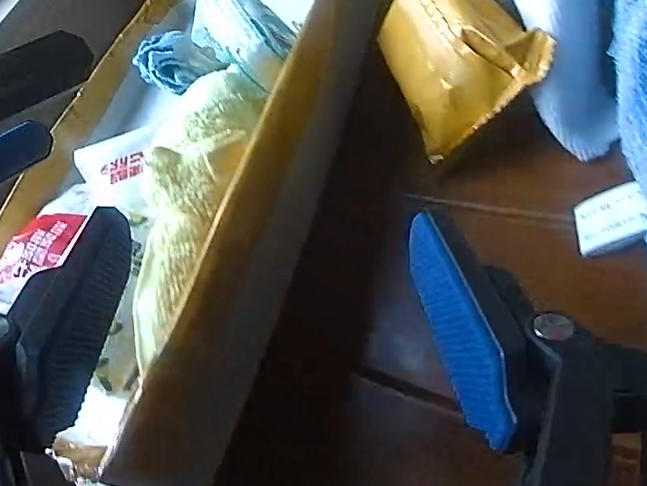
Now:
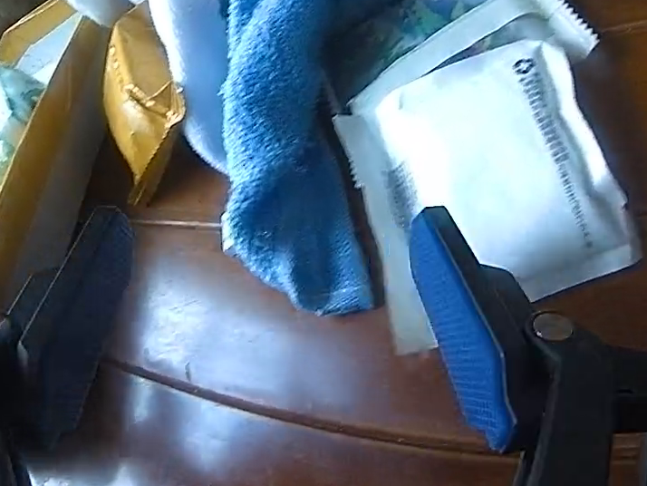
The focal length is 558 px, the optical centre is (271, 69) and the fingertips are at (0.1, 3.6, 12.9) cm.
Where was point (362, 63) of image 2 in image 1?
out of view
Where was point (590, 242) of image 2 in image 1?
out of view
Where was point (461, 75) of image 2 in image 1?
out of view
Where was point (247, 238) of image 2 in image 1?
out of view
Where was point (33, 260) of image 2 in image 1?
[285, 234]
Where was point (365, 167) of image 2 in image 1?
out of view
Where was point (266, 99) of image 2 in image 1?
out of view
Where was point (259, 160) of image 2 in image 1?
out of view
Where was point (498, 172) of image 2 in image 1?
out of view
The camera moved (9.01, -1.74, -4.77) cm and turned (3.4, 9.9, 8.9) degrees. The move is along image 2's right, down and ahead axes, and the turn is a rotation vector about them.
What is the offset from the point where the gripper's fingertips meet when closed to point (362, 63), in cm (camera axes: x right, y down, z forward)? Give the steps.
Match in image 1: out of view, so can't triangulate
Depth ≈ 20.5 cm
Right of the camera = (x − centre x) × depth / focal length = (362 − 271) × 20.5 / 558 = 3.3 cm
Down from the camera = (y − centre y) × depth / focal length = (63 − 69) × 20.5 / 558 = -0.2 cm
From the fingertips = (right, down, depth) − fingertips = (3.3, -0.2, 20.5) − (0.1, 3.6, 12.9) = (3.2, -3.8, 7.6) cm
Between the fingers? no
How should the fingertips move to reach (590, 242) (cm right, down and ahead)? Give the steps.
Match in image 1: out of view, so can't triangulate
Depth ≈ 11.8 cm
Right of the camera ≈ 8.0 cm
Down from the camera ≈ 4.3 cm
From the fingertips = (right, down, depth) − fingertips = (8.0, 4.3, 11.8) − (0.1, 3.6, 12.9) = (7.9, 0.7, -1.1) cm
Between the fingers? no
